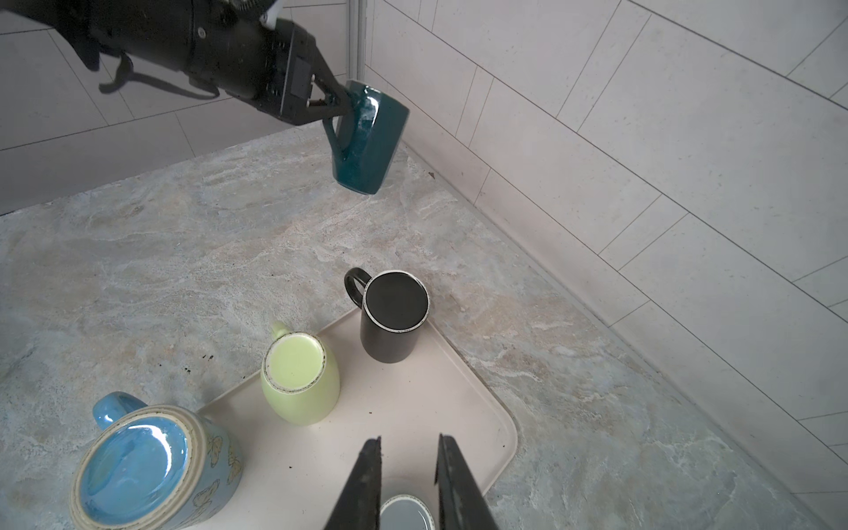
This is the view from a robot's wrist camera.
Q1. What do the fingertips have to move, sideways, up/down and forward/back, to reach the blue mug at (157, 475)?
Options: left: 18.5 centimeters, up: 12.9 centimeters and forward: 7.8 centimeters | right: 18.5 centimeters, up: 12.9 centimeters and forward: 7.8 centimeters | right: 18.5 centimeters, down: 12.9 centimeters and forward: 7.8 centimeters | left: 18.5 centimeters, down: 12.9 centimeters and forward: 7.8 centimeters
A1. left: 18.5 centimeters, down: 12.9 centimeters and forward: 7.8 centimeters

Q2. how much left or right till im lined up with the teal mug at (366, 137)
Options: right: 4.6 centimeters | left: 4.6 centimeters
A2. left: 4.6 centimeters

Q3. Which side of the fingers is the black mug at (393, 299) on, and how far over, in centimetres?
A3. left: 1.5 centimeters

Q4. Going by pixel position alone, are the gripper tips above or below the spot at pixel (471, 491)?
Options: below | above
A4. above

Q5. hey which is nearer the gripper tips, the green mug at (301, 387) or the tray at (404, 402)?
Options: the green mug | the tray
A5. the green mug

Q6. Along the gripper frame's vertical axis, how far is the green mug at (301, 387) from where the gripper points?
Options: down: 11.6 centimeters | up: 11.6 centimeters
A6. down: 11.6 centimeters

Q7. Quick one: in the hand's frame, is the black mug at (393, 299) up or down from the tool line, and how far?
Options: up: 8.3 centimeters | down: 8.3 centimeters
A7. down: 8.3 centimeters

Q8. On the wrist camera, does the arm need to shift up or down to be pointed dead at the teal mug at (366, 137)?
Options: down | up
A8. up

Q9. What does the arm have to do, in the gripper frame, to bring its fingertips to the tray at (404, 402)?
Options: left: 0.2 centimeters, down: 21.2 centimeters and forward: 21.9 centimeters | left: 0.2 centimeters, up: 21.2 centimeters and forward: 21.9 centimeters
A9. left: 0.2 centimeters, down: 21.2 centimeters and forward: 21.9 centimeters

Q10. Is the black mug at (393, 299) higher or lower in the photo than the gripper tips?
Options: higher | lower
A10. higher

